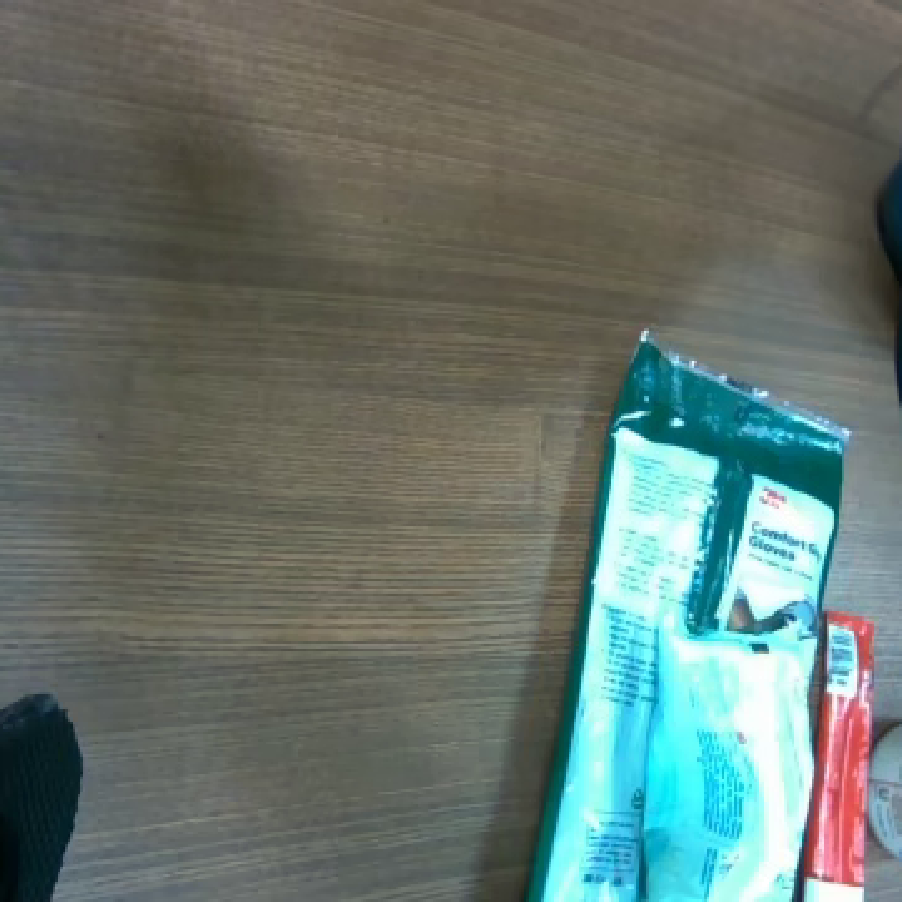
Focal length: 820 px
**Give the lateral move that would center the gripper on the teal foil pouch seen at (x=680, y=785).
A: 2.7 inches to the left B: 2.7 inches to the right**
B

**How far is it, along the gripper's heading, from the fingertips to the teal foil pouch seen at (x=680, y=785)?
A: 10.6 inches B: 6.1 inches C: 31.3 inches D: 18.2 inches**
B

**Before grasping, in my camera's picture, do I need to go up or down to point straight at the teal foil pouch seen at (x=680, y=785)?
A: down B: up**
A

